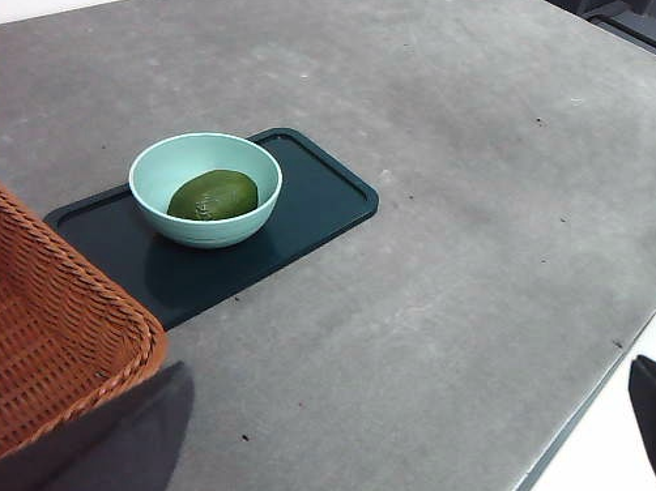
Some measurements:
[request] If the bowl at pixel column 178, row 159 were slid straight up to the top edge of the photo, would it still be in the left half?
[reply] yes
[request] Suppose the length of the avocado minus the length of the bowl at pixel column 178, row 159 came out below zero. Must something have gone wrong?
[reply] no
